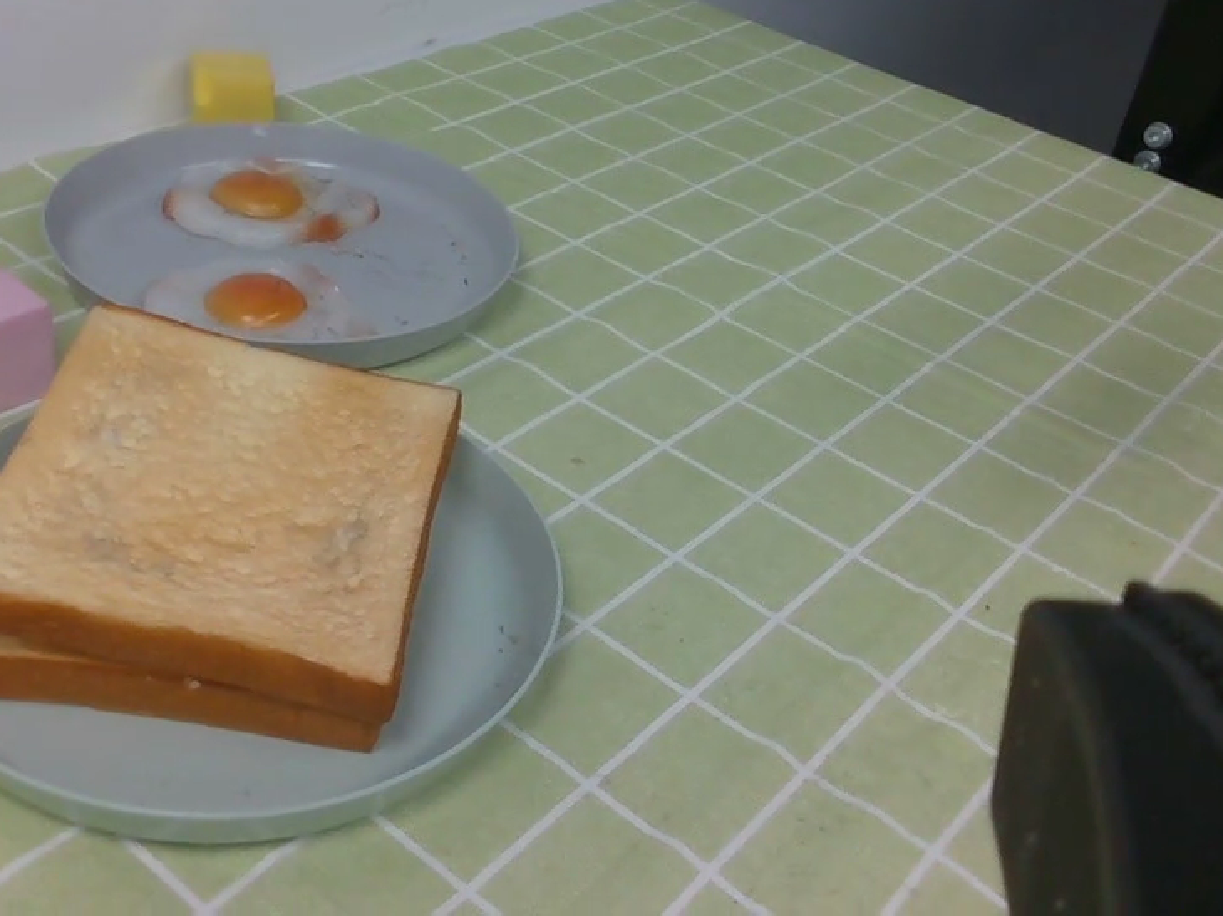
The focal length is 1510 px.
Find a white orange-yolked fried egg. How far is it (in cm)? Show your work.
Position in the image: (252, 201)
Edges: (163, 204), (377, 204)
Size in the image = 377 - 163 = 214 px
True size ≈ 9.8 cm
Distance from the camera = focal length · true size / size in the image = 1510 · 9.8 / 214 = 69.1 cm
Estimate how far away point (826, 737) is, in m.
0.452
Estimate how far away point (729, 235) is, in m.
0.764
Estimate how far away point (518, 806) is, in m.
0.410
